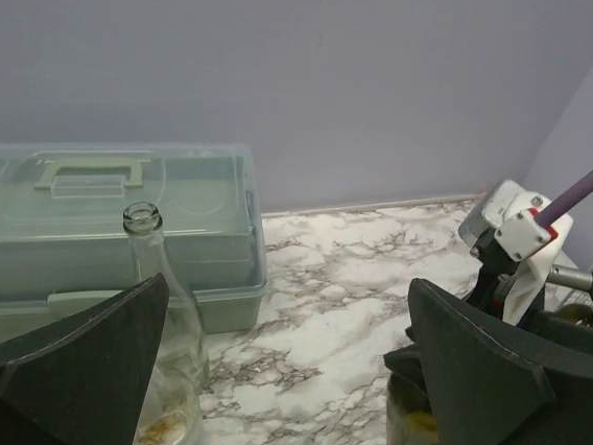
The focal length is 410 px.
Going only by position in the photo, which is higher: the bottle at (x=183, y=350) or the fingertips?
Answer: the fingertips
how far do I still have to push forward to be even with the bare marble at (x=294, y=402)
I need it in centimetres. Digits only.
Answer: 9.8
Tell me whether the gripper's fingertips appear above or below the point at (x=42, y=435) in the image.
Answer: above
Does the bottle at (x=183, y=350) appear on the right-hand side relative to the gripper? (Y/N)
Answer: N
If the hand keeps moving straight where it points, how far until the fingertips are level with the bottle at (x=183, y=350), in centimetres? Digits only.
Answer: 11.8
